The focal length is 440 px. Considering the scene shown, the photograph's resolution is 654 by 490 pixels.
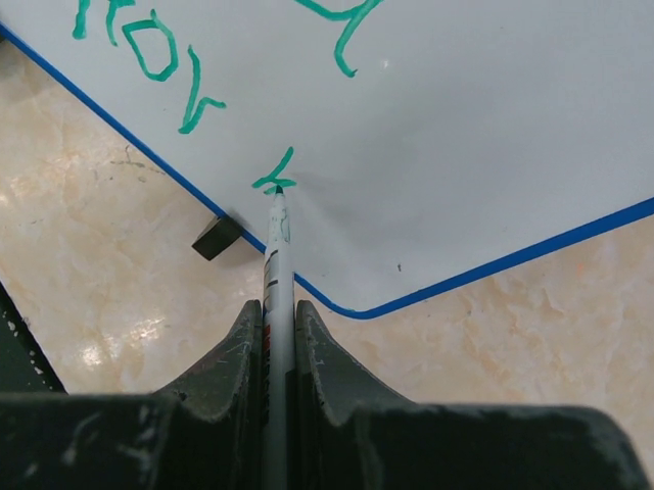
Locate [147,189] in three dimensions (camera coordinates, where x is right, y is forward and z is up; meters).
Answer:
(-0.099, 0.237, 0.031)

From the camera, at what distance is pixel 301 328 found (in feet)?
0.355

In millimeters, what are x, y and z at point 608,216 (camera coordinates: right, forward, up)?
(95, 155, 9)

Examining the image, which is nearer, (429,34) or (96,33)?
(429,34)

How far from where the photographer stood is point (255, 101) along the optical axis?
17.0 cm

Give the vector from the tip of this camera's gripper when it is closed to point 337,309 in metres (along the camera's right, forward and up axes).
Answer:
(0.021, 0.119, -0.017)

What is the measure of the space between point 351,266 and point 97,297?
0.144 meters

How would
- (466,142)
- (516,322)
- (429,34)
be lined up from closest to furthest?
(429,34) → (466,142) → (516,322)

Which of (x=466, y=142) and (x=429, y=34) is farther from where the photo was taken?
(x=466, y=142)

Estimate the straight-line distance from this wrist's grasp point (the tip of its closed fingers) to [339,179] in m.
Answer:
0.064

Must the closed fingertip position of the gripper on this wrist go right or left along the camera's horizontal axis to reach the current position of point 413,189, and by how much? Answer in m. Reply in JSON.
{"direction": "right", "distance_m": 0.048}

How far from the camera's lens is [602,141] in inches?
5.40

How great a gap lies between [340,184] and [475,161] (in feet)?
0.179

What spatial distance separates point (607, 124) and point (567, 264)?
201 mm

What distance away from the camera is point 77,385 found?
9.68 inches

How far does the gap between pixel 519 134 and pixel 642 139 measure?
0.032 metres

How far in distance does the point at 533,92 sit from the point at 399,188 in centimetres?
5.9

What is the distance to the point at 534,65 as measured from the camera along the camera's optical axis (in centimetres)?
12.8

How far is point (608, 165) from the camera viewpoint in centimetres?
14.2

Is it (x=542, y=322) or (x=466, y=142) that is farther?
(x=542, y=322)

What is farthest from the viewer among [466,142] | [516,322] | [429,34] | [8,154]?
[516,322]

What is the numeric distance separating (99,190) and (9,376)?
0.118 m

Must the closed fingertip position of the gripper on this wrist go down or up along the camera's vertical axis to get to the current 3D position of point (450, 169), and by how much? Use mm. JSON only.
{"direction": "up", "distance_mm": 49}

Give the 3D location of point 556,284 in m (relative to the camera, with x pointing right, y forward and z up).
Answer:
(0.156, 0.311, -0.027)

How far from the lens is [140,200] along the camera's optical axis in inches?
9.32

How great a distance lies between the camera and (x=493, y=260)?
0.188 meters

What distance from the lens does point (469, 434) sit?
33 mm
